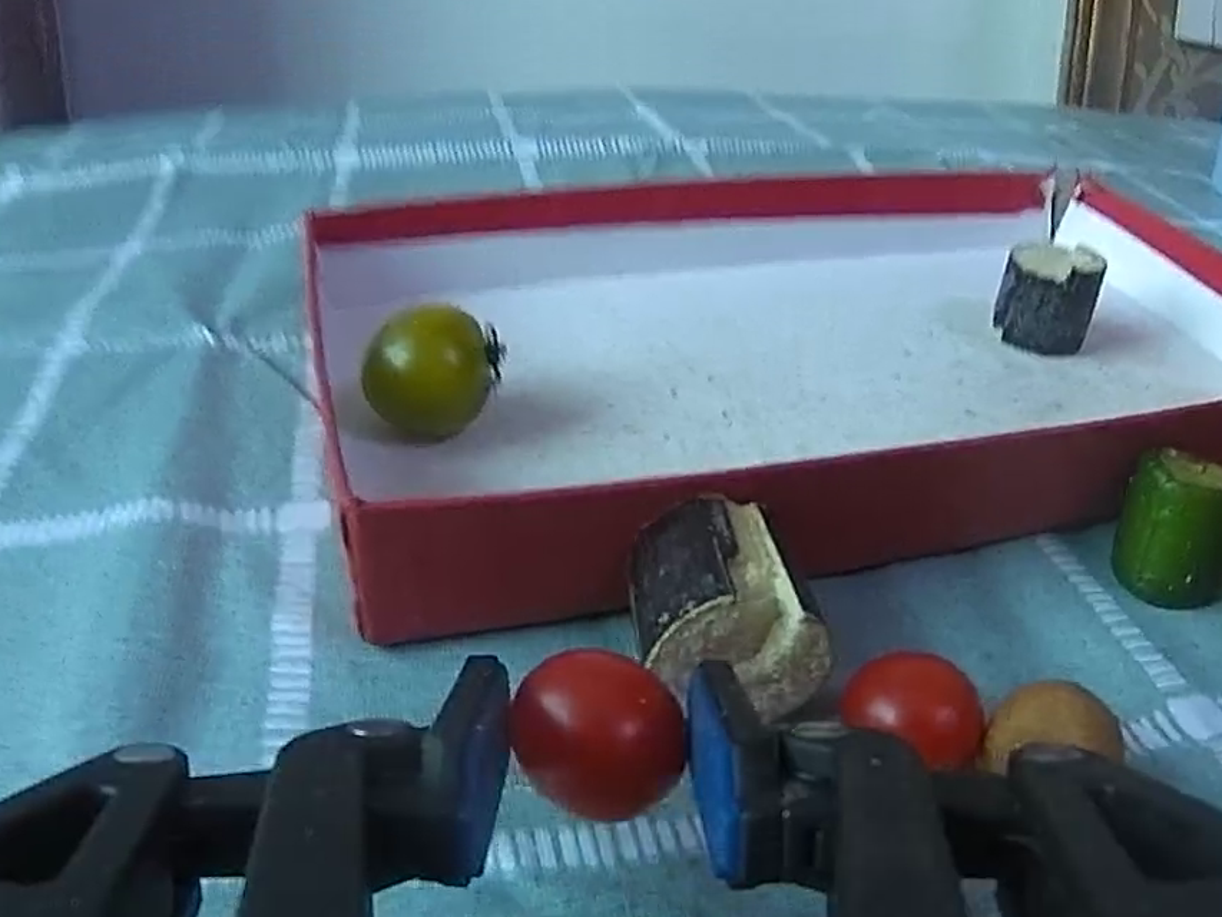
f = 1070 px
(1) Using the usual image convention with the origin at the top-left corner, which has a greater row index: the green tomato at [431, 364] or the round red cherry tomato at [590, 719]?
(A) the round red cherry tomato
(B) the green tomato
Solution: (A) the round red cherry tomato
(2) If the round red cherry tomato at [590, 719] were perfectly sharp in this shot, would any blur on the green tomato at [431, 364] come from it being behind the focus or in front of the focus?
(A) in front of the focus
(B) behind the focus
Solution: (B) behind the focus
